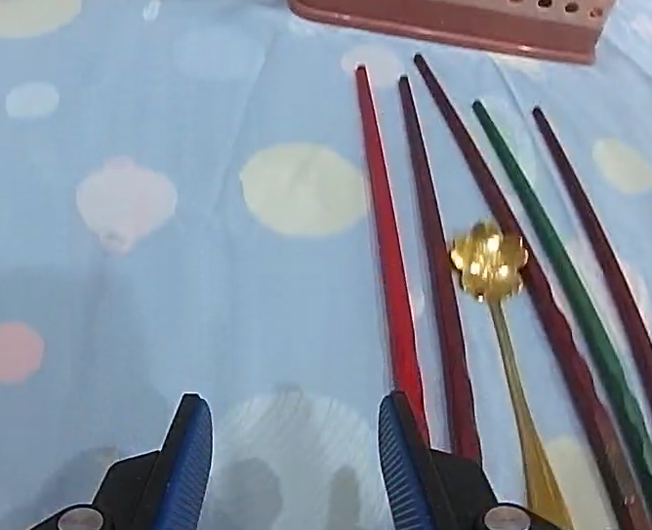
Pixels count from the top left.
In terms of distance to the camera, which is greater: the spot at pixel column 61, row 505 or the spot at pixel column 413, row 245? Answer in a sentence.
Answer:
The spot at pixel column 413, row 245 lies farther out.
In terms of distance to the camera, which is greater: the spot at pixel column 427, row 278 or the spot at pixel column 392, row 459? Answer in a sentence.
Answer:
The spot at pixel column 427, row 278 lies farther out.
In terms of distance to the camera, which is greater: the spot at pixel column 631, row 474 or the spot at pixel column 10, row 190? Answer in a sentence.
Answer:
The spot at pixel column 10, row 190 lies farther out.
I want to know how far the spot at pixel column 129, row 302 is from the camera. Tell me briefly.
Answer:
17.2 cm or so.
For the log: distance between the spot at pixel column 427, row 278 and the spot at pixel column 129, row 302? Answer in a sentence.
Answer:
That's roughly 9.6 cm.
